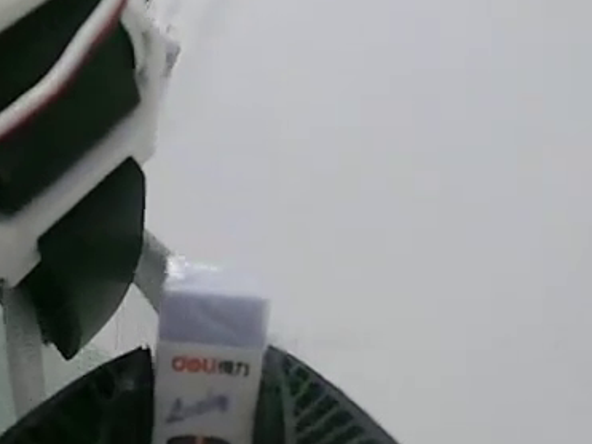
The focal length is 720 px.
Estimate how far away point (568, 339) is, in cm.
40.2
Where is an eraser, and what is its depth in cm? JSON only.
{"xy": [208, 443], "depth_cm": 12.1}
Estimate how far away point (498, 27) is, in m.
0.471
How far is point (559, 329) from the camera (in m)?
0.407
